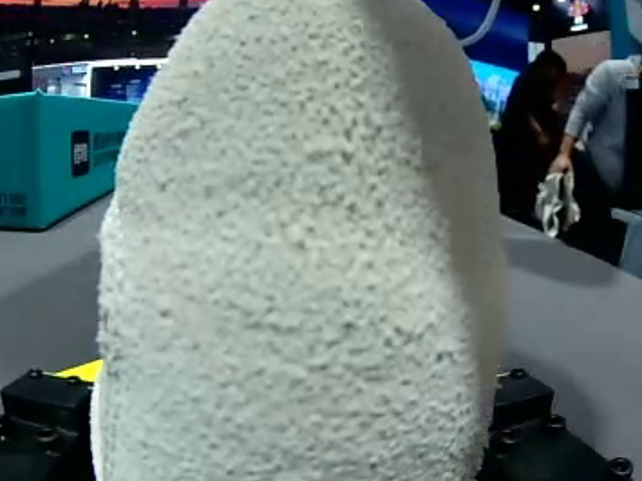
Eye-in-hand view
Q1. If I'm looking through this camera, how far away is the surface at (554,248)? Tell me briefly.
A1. Somewhere near 40.1 centimeters.

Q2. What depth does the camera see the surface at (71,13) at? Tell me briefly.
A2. The depth is 380.2 centimeters.

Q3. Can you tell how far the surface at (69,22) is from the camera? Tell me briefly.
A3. About 383.8 centimeters from the camera.

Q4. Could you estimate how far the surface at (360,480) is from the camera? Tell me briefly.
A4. Estimated at 4.5 centimeters.

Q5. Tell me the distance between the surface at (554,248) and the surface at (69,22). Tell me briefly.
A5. Estimated: 591.8 centimeters.

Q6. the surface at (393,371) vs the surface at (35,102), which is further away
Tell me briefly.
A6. It's the surface at (35,102).

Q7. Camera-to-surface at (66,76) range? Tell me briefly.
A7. Roughly 407.6 centimeters.

